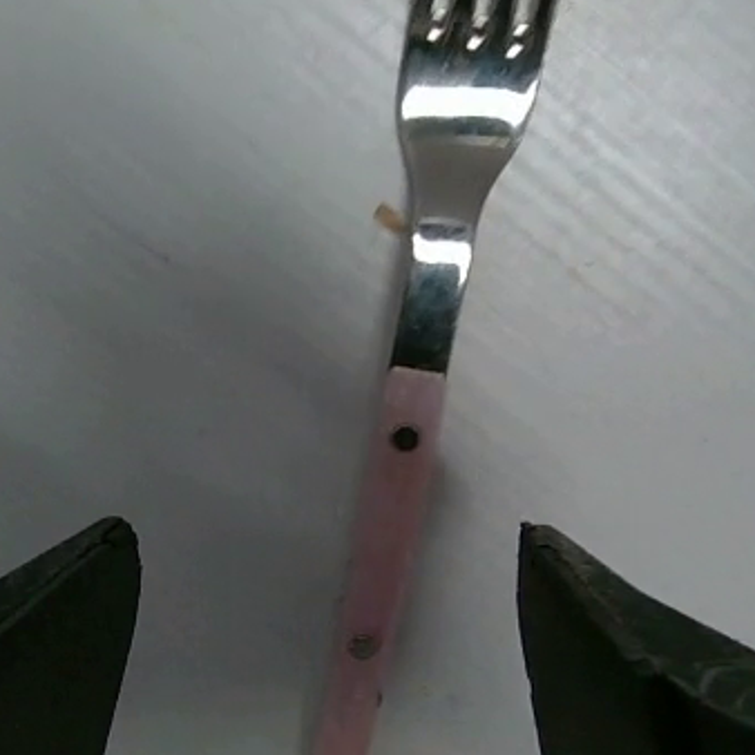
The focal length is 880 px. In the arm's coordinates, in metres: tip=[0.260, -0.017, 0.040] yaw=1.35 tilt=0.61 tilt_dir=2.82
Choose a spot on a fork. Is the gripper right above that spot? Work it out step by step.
Fork: pixel (470, 77)
Going straight down, the gripper lands at: (320, 480)
Error right in the image: about 0.027 m
Error up in the image: about 0.077 m
Image right, in the arm's axes = (cos(yaw), sin(yaw)) = (cos(1.35), sin(1.35)) = (0.219, 0.976)
Image up, in the arm's axes = (-sin(yaw), cos(yaw)) = (-0.976, 0.219)
Move = error right * image right + error up * image up = 0.027 * (0.219, 0.976) + 0.077 * (-0.976, 0.219) = (-0.069, 0.043) m
Target = tip + move = (0.260, -0.017) + (-0.069, 0.043) = (0.191, 0.026) m
Length of the move = sqrt((-0.069)^2 + 0.043^2) = 0.081 m
Lined up (within 0.02 m)? 0.081 >= 0.02, so no
